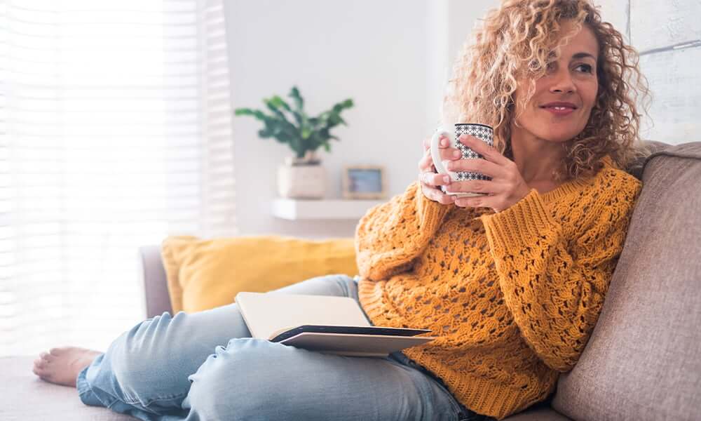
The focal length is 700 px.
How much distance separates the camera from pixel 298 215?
2840 mm

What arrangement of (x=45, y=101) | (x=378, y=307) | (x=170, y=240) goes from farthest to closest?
(x=45, y=101) → (x=170, y=240) → (x=378, y=307)

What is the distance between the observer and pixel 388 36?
318cm

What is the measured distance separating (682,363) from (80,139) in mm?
2284

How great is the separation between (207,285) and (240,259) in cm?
11

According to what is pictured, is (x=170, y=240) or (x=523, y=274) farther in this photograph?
(x=170, y=240)

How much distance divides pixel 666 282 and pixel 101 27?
231 centimetres

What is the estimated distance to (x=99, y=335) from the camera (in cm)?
262

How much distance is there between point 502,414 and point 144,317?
0.99 metres

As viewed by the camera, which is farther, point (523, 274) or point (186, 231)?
point (186, 231)

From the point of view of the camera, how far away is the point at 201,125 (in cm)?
283

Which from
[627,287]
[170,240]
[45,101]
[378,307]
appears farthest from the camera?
[45,101]

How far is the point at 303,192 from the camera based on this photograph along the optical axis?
2.88 meters

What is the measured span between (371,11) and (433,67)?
0.38 meters

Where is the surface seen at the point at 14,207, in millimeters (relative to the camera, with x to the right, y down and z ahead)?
(-1170, -11, 2436)

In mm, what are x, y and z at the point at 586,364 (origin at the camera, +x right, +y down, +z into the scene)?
(377, 246, 1118)

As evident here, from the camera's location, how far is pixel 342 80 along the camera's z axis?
10.3ft

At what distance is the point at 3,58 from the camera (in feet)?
7.93

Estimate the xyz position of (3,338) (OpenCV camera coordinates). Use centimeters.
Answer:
(-119, 44, 241)

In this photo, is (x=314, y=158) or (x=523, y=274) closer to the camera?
(x=523, y=274)

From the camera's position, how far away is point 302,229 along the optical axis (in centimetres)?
314

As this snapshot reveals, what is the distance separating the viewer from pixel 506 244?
1.17 meters

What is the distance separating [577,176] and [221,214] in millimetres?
1845
